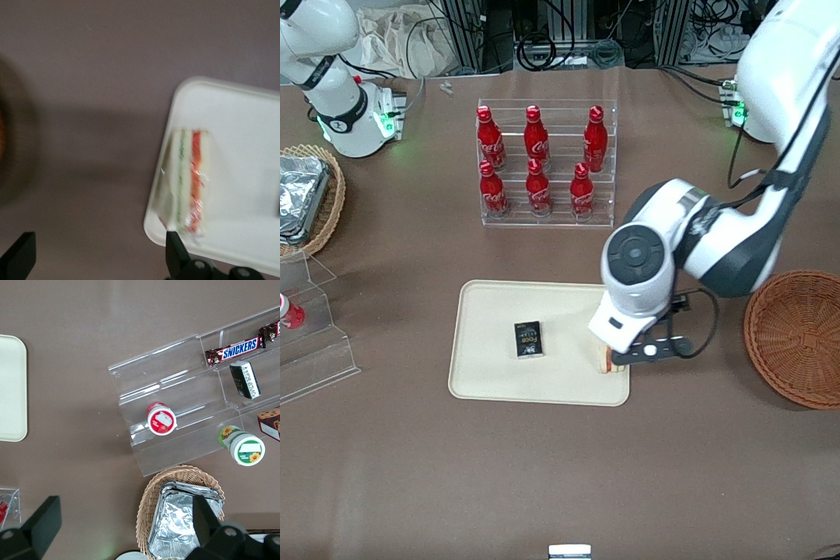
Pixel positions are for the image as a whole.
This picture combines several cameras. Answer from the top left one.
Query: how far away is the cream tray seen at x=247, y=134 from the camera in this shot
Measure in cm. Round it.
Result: 33cm
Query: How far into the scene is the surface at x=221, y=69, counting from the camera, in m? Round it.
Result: 0.32m
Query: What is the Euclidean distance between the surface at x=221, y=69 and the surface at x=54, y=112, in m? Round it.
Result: 0.26m
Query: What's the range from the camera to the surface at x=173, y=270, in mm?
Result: 109mm
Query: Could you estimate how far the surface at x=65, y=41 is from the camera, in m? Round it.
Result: 0.34m
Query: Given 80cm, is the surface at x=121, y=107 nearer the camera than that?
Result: yes
